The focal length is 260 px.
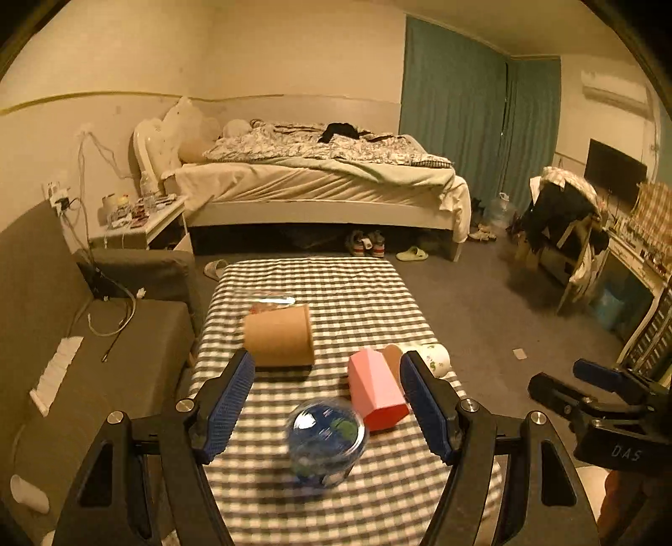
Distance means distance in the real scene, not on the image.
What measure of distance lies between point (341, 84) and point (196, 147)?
5.711 feet

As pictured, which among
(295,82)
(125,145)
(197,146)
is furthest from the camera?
(295,82)

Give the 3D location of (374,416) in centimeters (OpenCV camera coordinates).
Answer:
(5.3, 14.3, 25.8)

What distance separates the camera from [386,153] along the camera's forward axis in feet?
4.621

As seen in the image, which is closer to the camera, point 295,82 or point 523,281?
point 523,281

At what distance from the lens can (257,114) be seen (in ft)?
7.312

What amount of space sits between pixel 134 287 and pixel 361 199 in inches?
48.54

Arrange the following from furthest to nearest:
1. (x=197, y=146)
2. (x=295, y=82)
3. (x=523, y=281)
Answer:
(x=295, y=82)
(x=523, y=281)
(x=197, y=146)

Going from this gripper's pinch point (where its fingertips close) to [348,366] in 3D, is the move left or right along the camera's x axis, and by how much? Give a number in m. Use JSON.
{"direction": "right", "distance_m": 0.030}

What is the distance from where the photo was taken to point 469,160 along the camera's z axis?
2706mm

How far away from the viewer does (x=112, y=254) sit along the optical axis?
27.92 inches

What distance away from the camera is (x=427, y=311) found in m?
1.264

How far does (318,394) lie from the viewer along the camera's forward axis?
1.071ft

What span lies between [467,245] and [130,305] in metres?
2.315

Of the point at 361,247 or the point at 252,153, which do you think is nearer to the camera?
the point at 252,153

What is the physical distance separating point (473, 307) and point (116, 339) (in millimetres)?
1648

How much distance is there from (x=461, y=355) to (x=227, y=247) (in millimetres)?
1549

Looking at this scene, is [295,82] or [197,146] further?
[295,82]

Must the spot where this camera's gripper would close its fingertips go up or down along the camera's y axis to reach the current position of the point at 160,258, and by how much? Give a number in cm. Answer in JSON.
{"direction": "up", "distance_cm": 12.9}

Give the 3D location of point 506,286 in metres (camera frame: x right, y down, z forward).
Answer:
(1.284, -0.011, 1.521)

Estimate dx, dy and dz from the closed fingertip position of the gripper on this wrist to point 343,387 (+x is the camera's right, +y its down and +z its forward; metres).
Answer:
(0.024, 0.102, 0.207)

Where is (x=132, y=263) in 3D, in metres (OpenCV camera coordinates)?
(-0.669, -0.085, 0.702)

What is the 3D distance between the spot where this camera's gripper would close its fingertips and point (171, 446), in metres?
0.090

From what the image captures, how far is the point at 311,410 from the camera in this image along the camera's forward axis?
20.7 cm

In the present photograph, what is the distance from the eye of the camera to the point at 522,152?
222.8 centimetres

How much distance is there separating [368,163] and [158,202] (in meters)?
1.164

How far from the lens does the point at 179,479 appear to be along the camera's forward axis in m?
0.043
